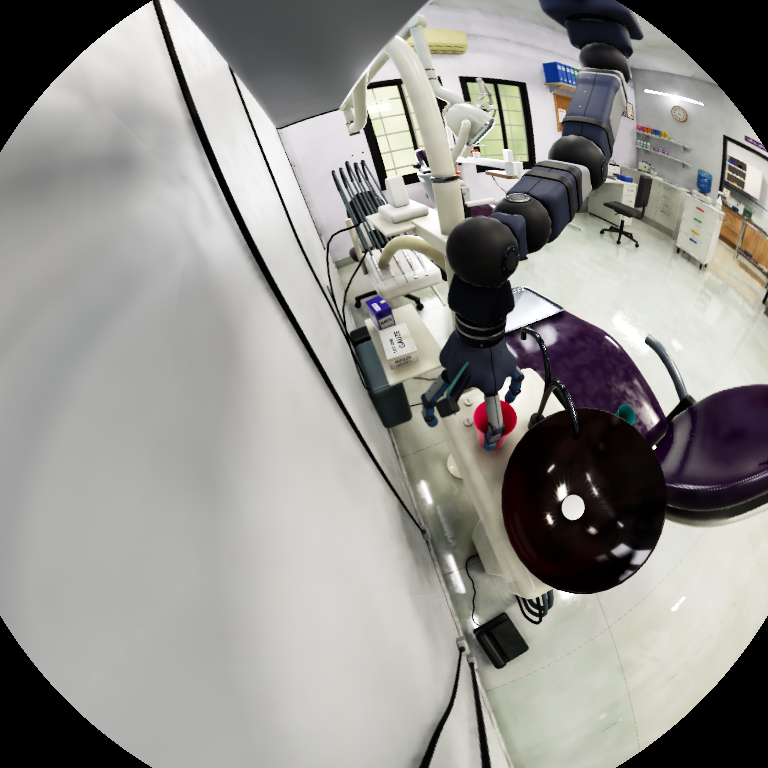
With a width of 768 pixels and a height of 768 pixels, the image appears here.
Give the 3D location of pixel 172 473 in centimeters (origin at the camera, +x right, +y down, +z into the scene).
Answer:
(-6.7, 2.9, 6.4)

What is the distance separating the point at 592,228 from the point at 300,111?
13.725 ft

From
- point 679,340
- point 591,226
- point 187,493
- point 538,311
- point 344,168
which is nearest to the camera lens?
point 187,493

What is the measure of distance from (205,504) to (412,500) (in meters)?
1.072

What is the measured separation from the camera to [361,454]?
0.403 meters

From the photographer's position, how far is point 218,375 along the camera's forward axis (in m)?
0.113

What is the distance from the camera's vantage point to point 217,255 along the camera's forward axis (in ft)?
0.462

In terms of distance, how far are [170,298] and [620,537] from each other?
1.736 feet

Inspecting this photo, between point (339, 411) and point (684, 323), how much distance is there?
9.217 ft

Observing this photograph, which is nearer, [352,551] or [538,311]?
[352,551]

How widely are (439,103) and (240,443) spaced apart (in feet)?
11.069

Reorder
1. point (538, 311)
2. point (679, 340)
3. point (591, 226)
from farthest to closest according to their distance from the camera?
point (591, 226) > point (679, 340) > point (538, 311)

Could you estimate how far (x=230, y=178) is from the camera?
0.188 meters

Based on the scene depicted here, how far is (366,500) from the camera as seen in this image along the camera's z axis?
31.2cm

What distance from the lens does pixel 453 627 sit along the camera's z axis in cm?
59.7

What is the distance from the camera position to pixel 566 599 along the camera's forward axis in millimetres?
662

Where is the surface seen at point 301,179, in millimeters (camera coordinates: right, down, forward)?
(-814, -2017, 2048)

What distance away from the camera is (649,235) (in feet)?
7.137

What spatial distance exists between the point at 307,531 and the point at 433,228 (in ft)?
1.650

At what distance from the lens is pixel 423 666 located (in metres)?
0.184

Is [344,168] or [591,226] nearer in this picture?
[344,168]

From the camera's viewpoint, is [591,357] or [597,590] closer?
[597,590]

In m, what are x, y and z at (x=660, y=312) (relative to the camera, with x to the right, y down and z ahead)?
(2.337, -0.604, 1.365)
